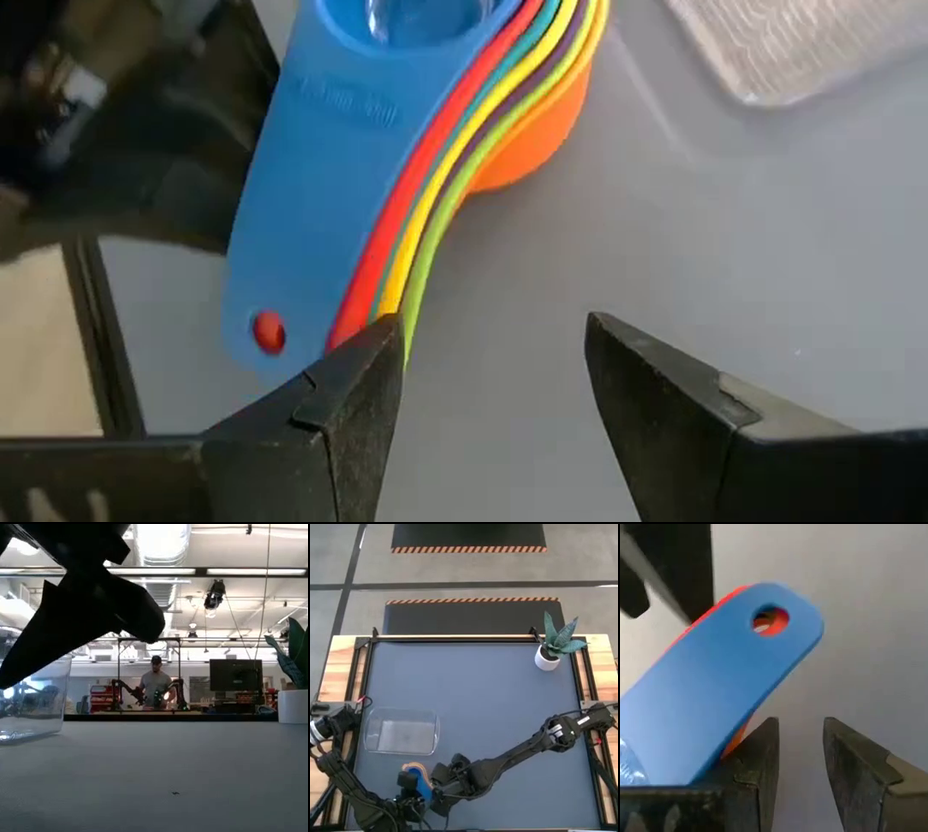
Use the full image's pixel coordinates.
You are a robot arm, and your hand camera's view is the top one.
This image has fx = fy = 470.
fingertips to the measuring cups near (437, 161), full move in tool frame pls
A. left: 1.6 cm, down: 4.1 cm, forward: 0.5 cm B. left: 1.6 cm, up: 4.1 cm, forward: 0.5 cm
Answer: B
